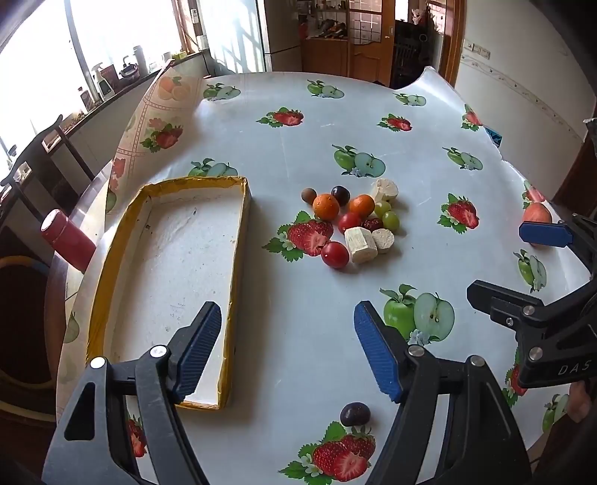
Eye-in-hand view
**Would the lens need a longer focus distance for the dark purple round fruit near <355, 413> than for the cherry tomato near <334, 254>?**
no

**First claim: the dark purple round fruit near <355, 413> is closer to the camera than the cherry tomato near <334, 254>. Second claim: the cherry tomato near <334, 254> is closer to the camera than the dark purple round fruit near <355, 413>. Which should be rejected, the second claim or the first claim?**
the second claim

